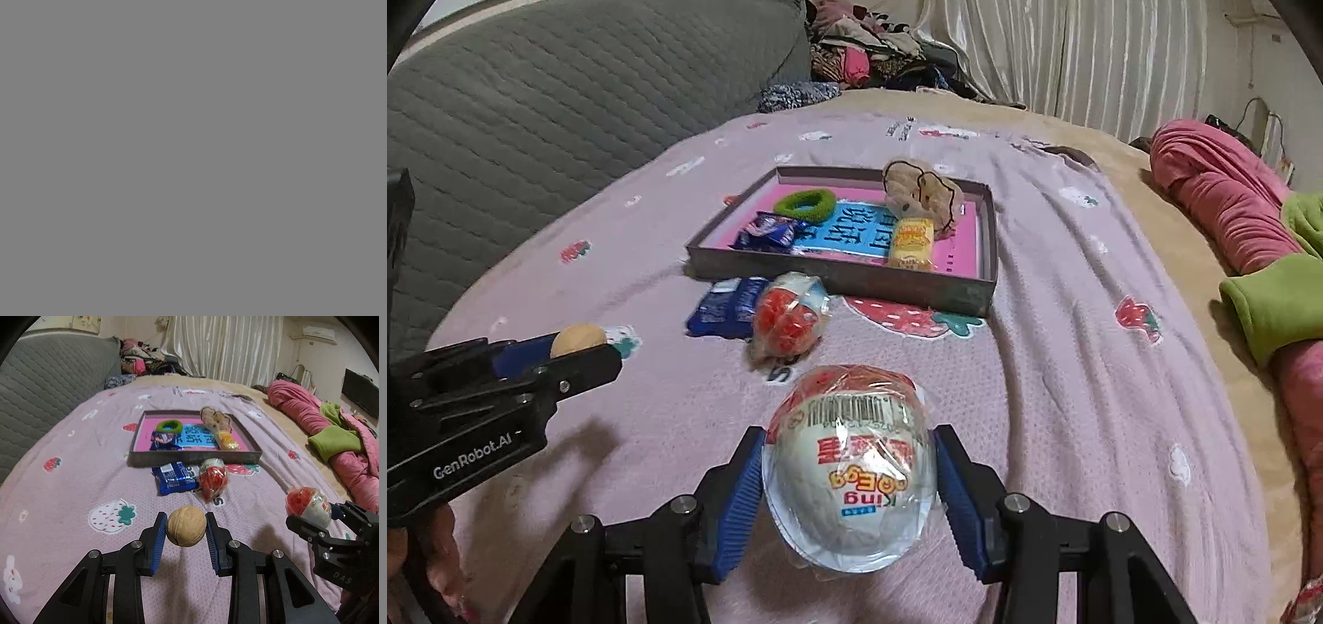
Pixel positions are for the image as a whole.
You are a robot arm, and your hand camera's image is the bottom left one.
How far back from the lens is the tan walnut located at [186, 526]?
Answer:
around 3.9 inches
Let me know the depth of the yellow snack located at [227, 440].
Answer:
around 13.1 inches
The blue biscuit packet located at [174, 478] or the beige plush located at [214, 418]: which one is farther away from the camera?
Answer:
the beige plush
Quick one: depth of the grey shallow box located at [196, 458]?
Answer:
around 12.1 inches
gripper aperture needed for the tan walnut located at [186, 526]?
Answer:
around 1.2 inches
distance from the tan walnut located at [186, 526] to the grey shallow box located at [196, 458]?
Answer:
around 8.7 inches
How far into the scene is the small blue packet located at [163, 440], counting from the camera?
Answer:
around 12.5 inches
